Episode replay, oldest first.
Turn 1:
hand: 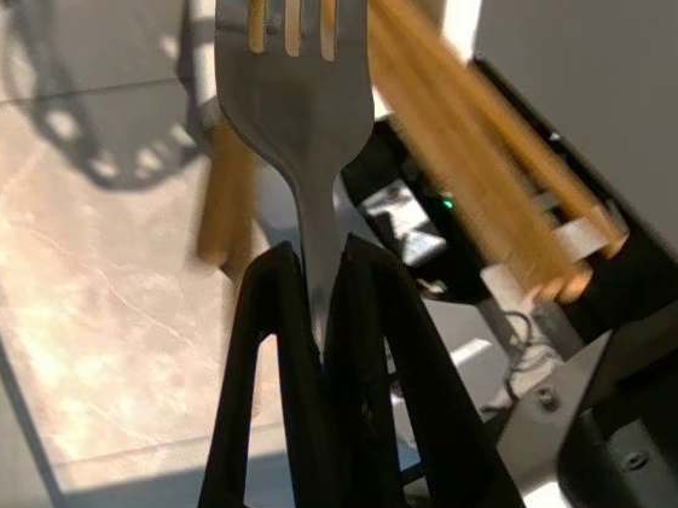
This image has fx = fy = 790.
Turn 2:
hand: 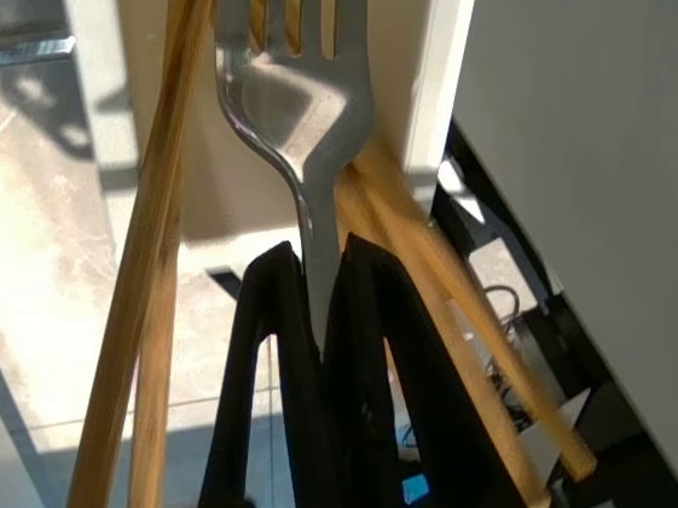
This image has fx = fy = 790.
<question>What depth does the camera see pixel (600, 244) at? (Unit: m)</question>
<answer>0.216</answer>
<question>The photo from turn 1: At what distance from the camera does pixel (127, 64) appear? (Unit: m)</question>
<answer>0.863</answer>
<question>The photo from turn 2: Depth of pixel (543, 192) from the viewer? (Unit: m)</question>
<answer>0.239</answer>
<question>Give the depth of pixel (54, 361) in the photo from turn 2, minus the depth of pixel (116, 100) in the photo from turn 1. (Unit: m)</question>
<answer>0.232</answer>
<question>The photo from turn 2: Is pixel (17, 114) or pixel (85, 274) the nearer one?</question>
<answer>pixel (17, 114)</answer>
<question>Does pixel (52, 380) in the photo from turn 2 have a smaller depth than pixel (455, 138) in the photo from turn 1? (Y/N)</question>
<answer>N</answer>
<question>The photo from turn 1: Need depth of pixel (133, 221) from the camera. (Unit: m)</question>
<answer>0.988</answer>
